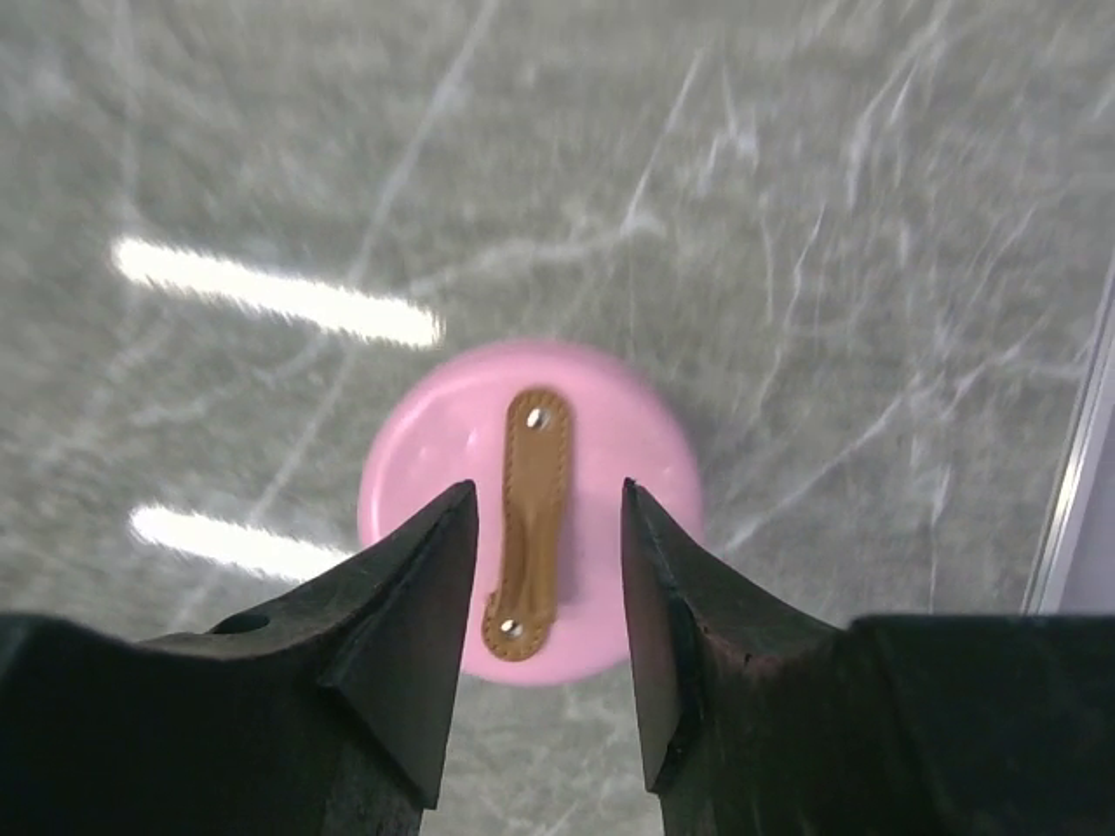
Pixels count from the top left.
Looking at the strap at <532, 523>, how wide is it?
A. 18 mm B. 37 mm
A
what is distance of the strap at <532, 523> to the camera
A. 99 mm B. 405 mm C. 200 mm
C
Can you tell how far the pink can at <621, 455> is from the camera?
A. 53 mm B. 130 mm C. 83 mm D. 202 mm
D
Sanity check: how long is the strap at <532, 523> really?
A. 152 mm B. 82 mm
B
